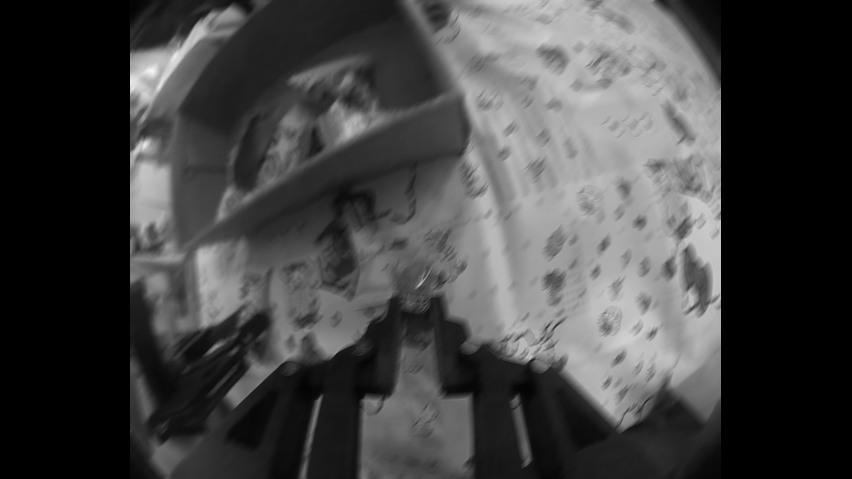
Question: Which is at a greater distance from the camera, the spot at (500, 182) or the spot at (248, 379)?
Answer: the spot at (248, 379)

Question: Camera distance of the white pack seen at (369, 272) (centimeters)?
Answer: about 15.4 cm

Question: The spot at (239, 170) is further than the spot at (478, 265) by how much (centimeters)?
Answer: about 4.5 cm

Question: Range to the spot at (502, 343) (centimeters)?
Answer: about 12.9 cm

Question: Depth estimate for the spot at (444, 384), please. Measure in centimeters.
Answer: about 6.2 cm

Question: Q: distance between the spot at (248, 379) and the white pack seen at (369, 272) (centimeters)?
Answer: about 24.1 cm

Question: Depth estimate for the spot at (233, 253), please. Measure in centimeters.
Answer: about 22.2 cm

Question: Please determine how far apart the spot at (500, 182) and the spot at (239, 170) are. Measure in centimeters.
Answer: about 26.8 cm

